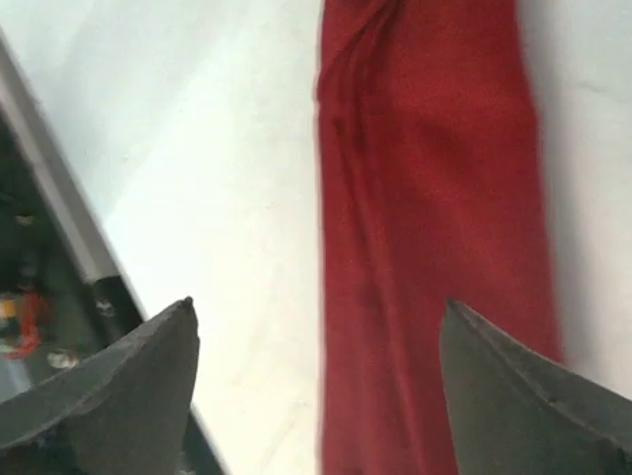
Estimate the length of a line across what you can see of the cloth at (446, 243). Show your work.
Real span ≈ 9.4 cm
Edge pixels: (323, 245), (549, 242)
Apparent span = √((549 − 323)² + (245 − 242)²) = 226 px
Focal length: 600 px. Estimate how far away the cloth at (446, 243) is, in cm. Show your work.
Distance from the camera = focal length × real span ÷ apparent span = 600 × 9.4 ÷ 226 = 25.0 cm
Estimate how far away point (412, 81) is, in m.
0.232
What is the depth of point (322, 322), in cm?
27.7
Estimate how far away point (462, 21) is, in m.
0.219
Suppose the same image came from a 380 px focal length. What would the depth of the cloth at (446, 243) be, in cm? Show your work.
Distance from the camera = focal length × real span ÷ apparent span = 380 × 9.4 ÷ 226 = 15.8 cm
